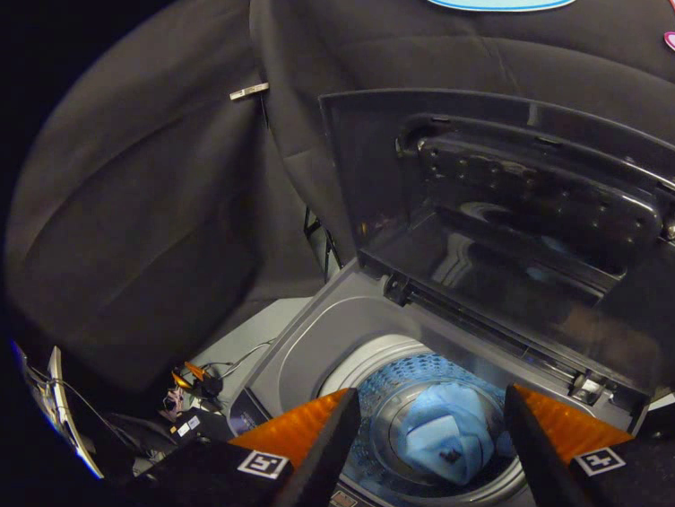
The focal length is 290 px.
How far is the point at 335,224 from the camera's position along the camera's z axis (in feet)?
3.069

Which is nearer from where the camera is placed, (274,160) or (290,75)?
(290,75)

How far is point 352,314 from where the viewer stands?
1.062ft

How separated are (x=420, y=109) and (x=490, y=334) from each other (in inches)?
7.89

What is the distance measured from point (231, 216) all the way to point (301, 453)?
0.929m

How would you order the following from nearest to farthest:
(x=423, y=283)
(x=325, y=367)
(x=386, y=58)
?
(x=423, y=283)
(x=325, y=367)
(x=386, y=58)

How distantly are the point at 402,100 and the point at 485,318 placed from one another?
0.644 ft

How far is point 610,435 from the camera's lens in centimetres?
5.0

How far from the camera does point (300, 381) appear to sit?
30.0 cm

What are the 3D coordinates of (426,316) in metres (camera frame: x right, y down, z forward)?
(0.080, 0.066, 0.254)

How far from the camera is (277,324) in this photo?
1170 millimetres

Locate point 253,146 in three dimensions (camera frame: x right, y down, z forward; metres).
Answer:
(-0.277, -0.360, 0.813)

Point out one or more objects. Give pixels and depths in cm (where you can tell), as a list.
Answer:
- grey top-loading washing machine [306,351]: 31.2 cm
- light blue garment [440,441]
- drum [400,373]

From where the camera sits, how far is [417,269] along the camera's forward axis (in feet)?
0.860

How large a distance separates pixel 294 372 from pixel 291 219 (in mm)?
793

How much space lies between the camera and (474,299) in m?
0.218

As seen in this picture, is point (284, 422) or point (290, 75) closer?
point (284, 422)

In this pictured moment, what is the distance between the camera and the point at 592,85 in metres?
0.217
